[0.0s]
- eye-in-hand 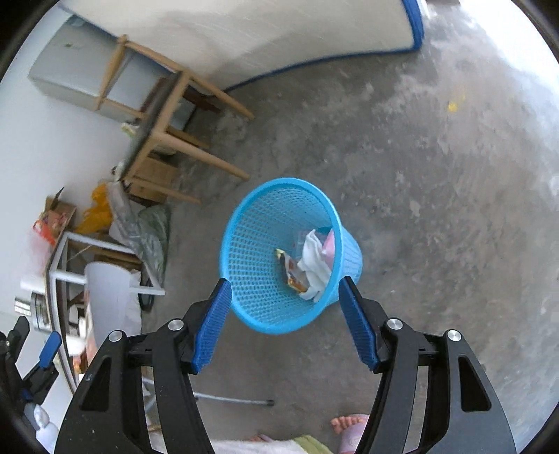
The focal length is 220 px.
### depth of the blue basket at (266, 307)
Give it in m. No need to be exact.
Its depth is about 0.39 meters.

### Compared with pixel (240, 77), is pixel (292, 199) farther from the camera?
Nope

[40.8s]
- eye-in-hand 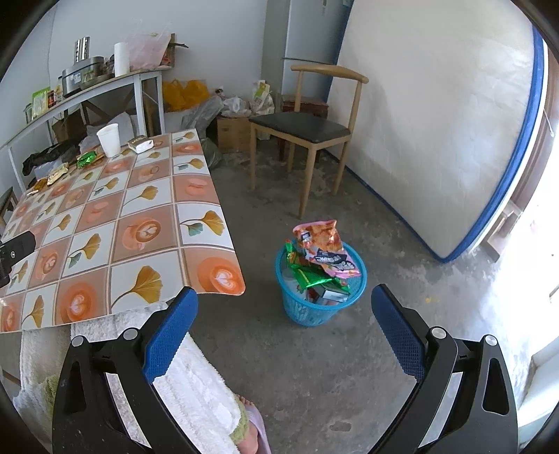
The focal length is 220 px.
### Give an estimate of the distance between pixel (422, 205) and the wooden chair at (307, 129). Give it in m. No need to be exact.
Somewhere around 0.71 meters.

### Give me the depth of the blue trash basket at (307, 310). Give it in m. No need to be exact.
0.54 meters, roughly.

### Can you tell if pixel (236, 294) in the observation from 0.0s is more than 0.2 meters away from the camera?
Yep

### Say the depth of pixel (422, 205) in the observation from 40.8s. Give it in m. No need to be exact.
Estimated at 0.98 meters.

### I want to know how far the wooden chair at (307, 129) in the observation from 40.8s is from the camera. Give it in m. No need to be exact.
Around 0.86 meters.

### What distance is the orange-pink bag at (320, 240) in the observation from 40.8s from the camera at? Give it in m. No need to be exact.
It's roughly 0.63 meters from the lens.

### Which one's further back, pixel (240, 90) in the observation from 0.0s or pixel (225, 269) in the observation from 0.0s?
Pixel (240, 90) in the observation from 0.0s is further.

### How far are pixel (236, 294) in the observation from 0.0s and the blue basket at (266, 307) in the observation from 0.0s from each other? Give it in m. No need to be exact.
Roughly 0.06 meters.

